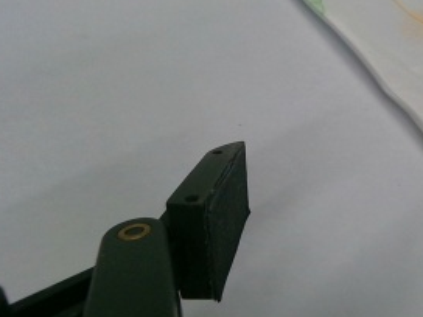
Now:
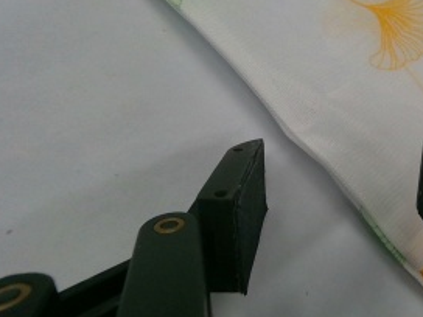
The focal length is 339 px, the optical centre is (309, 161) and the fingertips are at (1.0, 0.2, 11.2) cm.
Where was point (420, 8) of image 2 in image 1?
out of view
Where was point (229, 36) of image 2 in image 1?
[350, 33]
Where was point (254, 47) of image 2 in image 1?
[362, 40]
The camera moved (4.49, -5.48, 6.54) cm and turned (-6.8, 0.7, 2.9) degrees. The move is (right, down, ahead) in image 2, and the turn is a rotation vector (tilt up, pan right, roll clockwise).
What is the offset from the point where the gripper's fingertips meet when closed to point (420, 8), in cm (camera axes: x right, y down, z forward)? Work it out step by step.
In image 1: out of view, so can't triangulate
Depth ~ 15.4 cm
Right of the camera = (x - centre x) * depth / focal length = (420 - 309) * 15.4 / 339 = 5.0 cm
Down from the camera = (y - centre y) * depth / focal length = (8 - 161) * 15.4 / 339 = -7.0 cm
Offset = (right, down, depth) - fingertips = (5.0, -7.0, 15.4) - (1.0, 0.2, 11.2) = (4.0, -7.2, 4.2) cm
Is that point where the fingertips would close? no
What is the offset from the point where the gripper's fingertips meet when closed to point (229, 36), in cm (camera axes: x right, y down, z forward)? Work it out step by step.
In image 1: (350, 33)
Lens distortion: small
Without the rotation = (350, 33) rotated by (6.8, -0.7, -2.9) degrees = (340, -17)
Disparity in x = 340 - 229 = 111 px
Pixels from centre = 340 - 309 = 31 px
Depth = (focal length * move right - pixels from centre * move ahead) / disparity = (339 * 4.49 - 31 * 6.54) / 111 = (1522.11 - 202.74) / 111 = 1319.37 / 111 = 11.9 cm
Right of the camera = (x - centre x) * depth / focal length = (229 - 309) * 11.9 / 339 = -2.8 cm
Down from the camera = (y - centre y) * depth / focal length = (36 - 161) * 11.9 / 339 = -4.4 cm
Offset = (right, down, depth) - fingertips = (-2.8, -4.4, 11.9) - (1.0, 0.2, 11.2) = (-3.8, -4.6, 0.7) cm
Is that point where the fingertips would close? no
